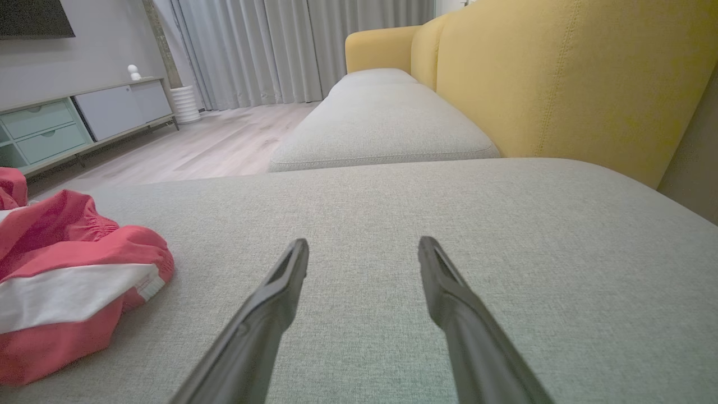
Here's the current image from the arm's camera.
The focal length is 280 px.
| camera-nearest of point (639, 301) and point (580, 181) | Point (639, 301) |
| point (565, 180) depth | 0.351 meters |
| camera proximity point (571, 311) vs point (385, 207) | Point (571, 311) |
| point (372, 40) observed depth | 2.416 meters |
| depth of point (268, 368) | 0.070 meters |
